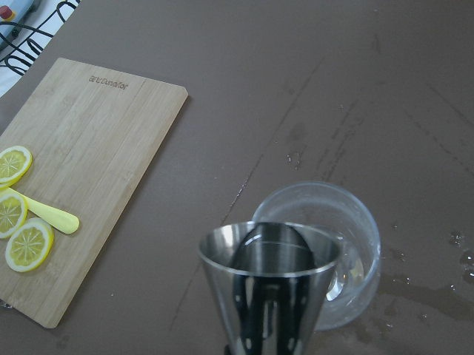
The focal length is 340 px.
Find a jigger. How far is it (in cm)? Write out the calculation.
Location: (262, 295)
Edge pixels: (211, 288), (327, 288)
Size in the image = 327 − 211 = 116 px
Actual size ≈ 5.1 cm
Depth = focal length × actual size ÷ size in the image = 340 × 5.1 ÷ 116 = 14.9 cm
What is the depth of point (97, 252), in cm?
40.0
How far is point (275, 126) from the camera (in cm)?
42.7
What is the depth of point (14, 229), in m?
0.413
